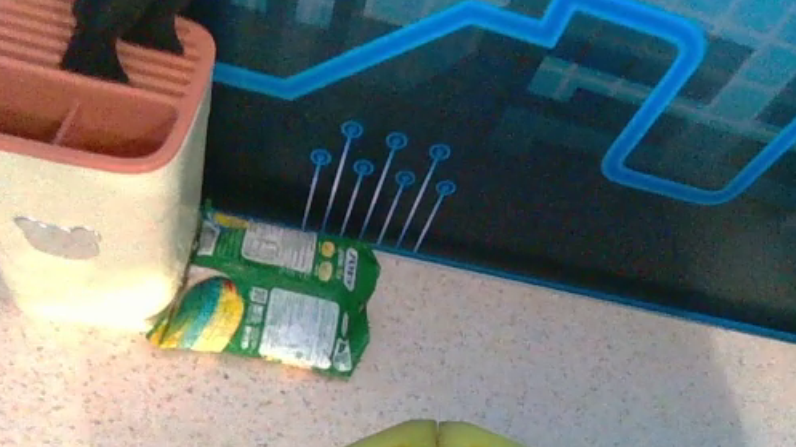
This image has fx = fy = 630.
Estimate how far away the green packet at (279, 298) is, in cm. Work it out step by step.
Physical size ~ 14.8 cm
Edges: (187, 277), (366, 318)
Apparent size = sqrt((366 - 187)**2 + (318 - 277)**2) = 184 px
Depth = focal length * physical size / apparent size = 630 * 14.8 / 184 = 50.7 cm
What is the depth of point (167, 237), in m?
0.401
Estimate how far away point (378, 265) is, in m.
0.573
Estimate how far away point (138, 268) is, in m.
0.408
